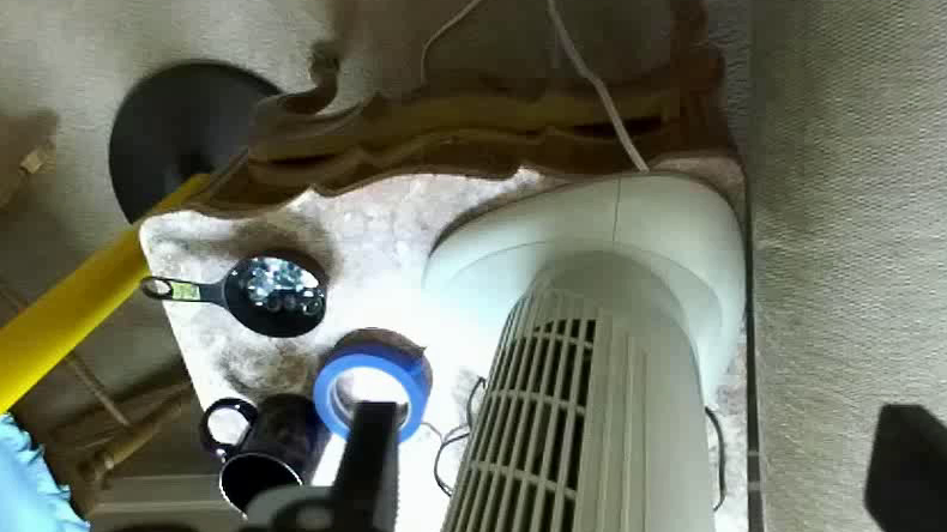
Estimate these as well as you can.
Q1. Judging by the image, how wide do you think the black mug at (270, 460) is?
(A) 10.1 cm (B) 21.9 cm
A1. A

Q2. What is the depth value of the black mug at (270, 460)?
(A) 138.6 cm (B) 223.0 cm (C) 86.1 cm (D) 53.5 cm
A2. C

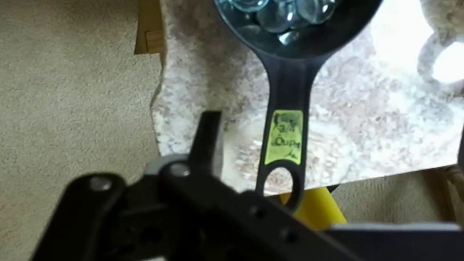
Q3. Judging by the image, how wide do you think the yellow label at (284, 143) is?
A3. 1.5 cm

Q4. What is the depth value of the yellow label at (284, 143)?
(A) 5.4 cm (B) 38.7 cm (C) 10.4 cm (D) 20.1 cm
A4. D

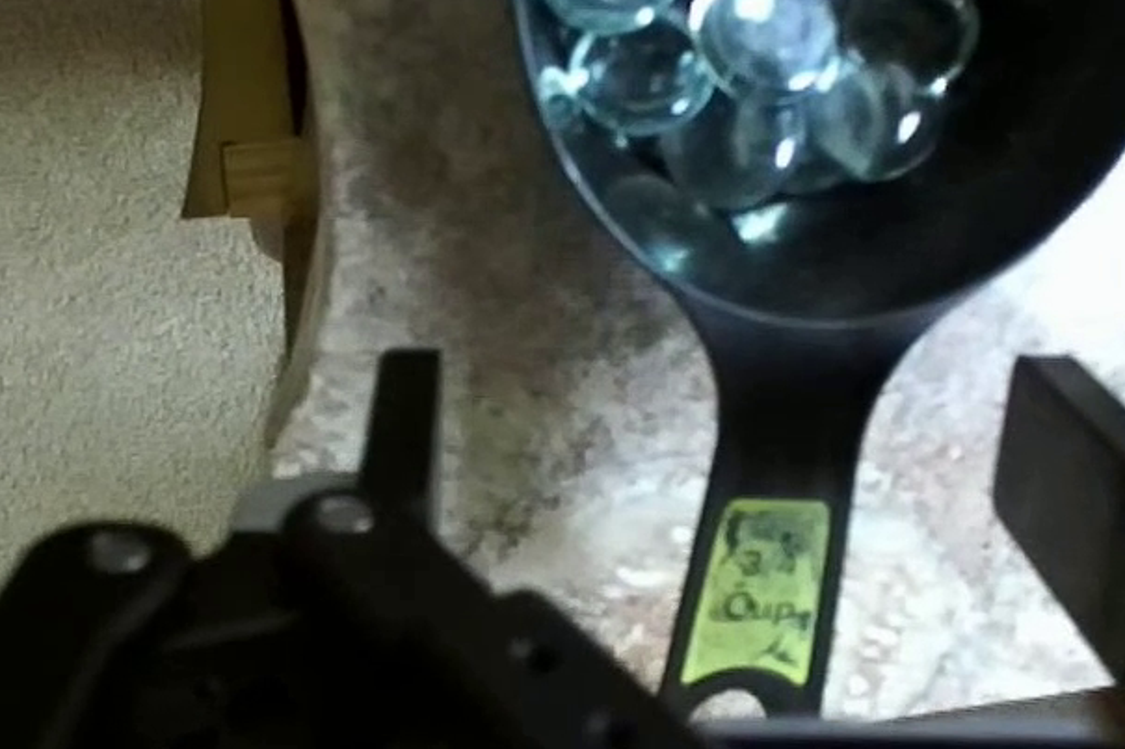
Q5. Judging by the image, how wide do you think the yellow-green label at (761, 591) is?
A5. 1.6 cm

Q6. What is the depth value of the black measuring cup at (809, 279)?
(A) 36.4 cm (B) 24.9 cm (C) 11.6 cm (D) 17.0 cm
A6. D

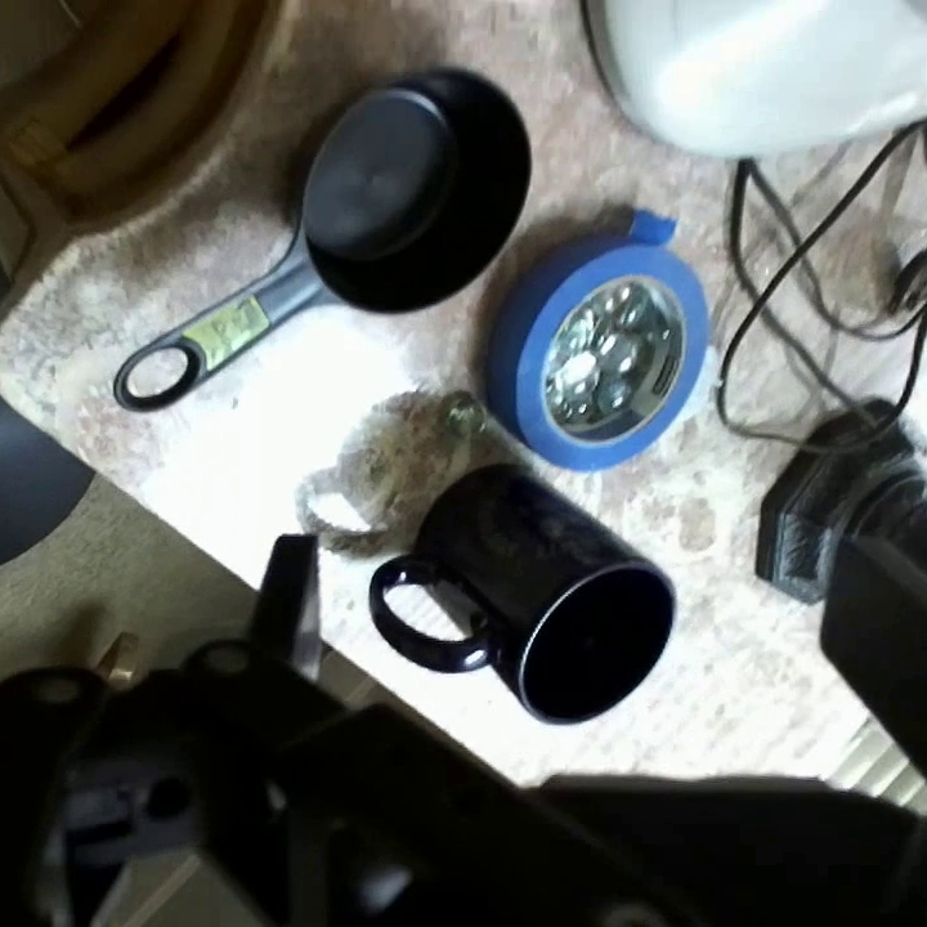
Q7. Judging by the image, how wide do you think the blue tape roll at (599, 259) is?
(A) 32.8 cm (B) 19.0 cm (C) 11.0 cm
A7. C

Q8. What is the depth value of the blue tape roll at (599, 259)?
(A) 18.8 cm (B) 83.7 cm (C) 39.7 cm
A8. C

